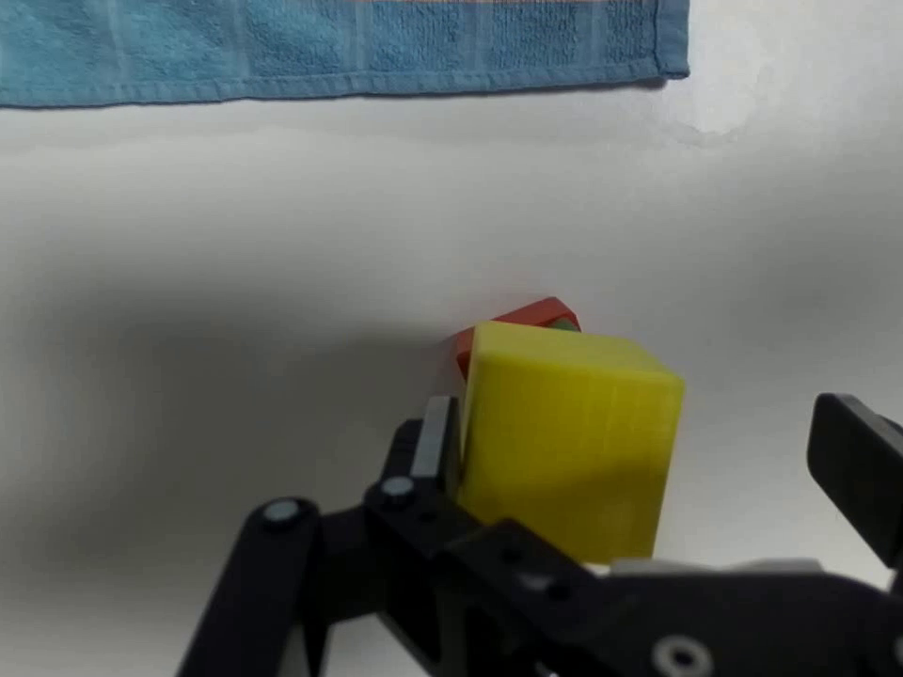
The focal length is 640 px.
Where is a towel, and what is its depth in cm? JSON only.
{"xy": [4, 53], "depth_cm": 26.4}
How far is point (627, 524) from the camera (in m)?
0.15
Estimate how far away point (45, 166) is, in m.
0.28
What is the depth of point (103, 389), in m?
0.29
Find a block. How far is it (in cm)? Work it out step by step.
Location: (572, 396)
Opposite edges: (463, 431), (670, 459)
Span in pixels = √((670 - 463)² + (459 - 431)²) = 209 px
True span ≈ 4.8 cm
Depth = focal length · true span / span in pixels = 640 · 4.8 / 209 = 14.7 cm
